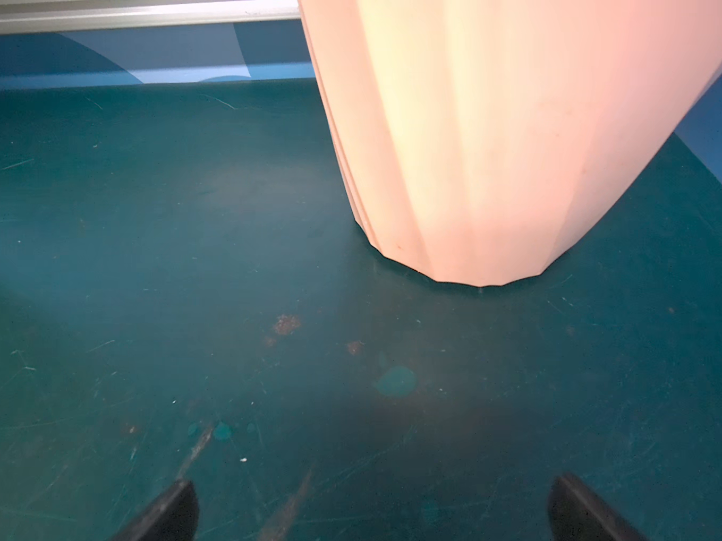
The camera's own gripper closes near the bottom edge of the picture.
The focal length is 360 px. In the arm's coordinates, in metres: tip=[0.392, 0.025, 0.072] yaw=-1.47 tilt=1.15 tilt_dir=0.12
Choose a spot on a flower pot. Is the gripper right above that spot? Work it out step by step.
Flower pot: pixel (483, 139)
Going straight down, the gripper lands at: (361, 532)
Offset right in the picture ≈ 0.045 m
Offset up in the picture ≈ 0.095 m
Picture right, in the arm's axes = (cos(yaw), sin(yaw)) = (cos(-1.47), sin(-1.47)) = (0.101, -0.995)
Picture up, in the arm's axes = (-sin(yaw), cos(yaw)) = (0.995, 0.101)
Move = offset right * picture right + offset up * picture up = 0.045 * (0.101, -0.995) + 0.095 * (0.995, 0.101) = (0.099, -0.035) m
New position = tip + move = (0.392, 0.025) + (0.099, -0.035) = (0.491, -0.010) m
Distance to move = sqrt(0.099^2 + (-0.035)^2) = 0.105 m
Lined up (within 0.02 m)? 0.105 >= 0.02, so no
